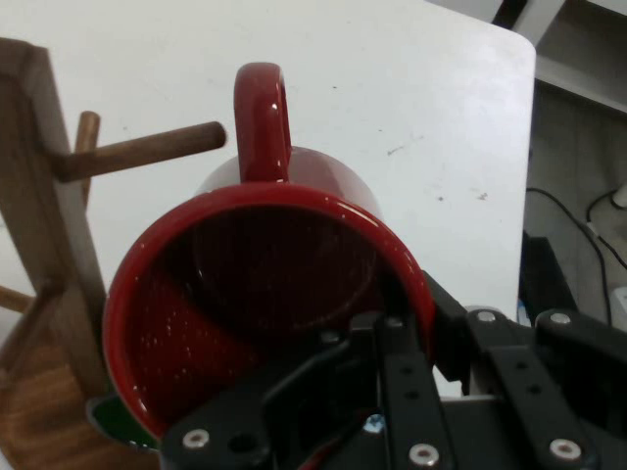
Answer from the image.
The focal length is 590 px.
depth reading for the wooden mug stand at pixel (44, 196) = 0.201 metres
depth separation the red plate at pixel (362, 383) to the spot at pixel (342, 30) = not in this picture
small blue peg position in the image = not in the image
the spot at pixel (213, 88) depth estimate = 0.595 metres
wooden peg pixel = (142, 151)
